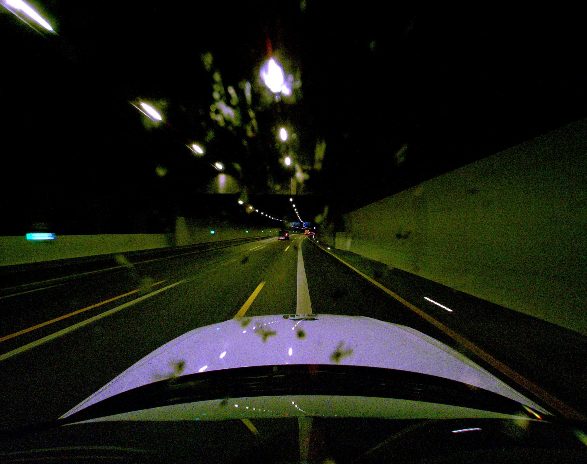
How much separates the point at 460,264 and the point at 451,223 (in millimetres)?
1126

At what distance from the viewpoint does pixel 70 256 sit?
12.0 meters

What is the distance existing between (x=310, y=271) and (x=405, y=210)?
432 cm

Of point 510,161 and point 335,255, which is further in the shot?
point 335,255

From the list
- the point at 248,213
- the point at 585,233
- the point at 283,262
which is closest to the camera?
the point at 585,233

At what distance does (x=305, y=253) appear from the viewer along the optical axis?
15531 millimetres

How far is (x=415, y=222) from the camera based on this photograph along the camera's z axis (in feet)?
25.7

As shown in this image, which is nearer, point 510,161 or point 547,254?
point 547,254

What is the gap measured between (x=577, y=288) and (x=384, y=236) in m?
7.43

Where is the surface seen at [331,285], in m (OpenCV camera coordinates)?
(0.95, 1.53, 6.18)

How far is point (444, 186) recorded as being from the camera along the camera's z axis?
6.00 metres

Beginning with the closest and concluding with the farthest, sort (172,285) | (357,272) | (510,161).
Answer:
(510,161) < (172,285) < (357,272)

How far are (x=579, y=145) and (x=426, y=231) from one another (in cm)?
425

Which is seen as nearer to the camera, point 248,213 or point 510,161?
point 510,161

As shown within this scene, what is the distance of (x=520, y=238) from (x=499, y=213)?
2.10ft

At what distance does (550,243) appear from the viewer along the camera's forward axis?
3607mm

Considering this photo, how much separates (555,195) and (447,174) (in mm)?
2421

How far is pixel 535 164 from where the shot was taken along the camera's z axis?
370 cm

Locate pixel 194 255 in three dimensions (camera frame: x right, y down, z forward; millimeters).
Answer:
(-6680, 1602, 14262)

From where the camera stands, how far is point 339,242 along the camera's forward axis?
62.6 feet

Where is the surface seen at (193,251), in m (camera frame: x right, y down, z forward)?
(-7.17, 1.43, 15.18)

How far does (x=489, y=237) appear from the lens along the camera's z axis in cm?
477

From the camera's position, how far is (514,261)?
163 inches
